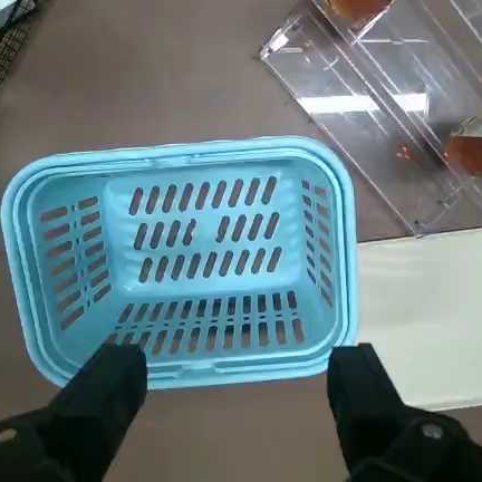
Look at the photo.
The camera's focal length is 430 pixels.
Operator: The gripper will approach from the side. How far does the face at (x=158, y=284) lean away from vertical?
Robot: 83 degrees
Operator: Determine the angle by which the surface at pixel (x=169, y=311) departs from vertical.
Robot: 3 degrees
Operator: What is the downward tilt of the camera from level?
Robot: 76 degrees
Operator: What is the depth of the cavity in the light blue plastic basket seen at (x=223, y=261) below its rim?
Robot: 7in
